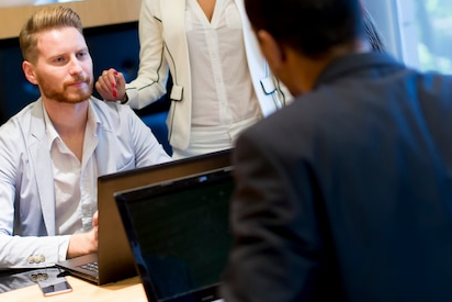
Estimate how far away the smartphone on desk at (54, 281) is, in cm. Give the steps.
Endpoints: (37, 284), (64, 271)
True span ≈ 6.6 cm
Apparent span = sqrt((64 - 37)^2 + (284 - 271)^2) = 30 px
Focal length ≈ 890 px
Depth = focal length * true span / apparent span = 890 * 6.6 / 30 = 195.8 cm
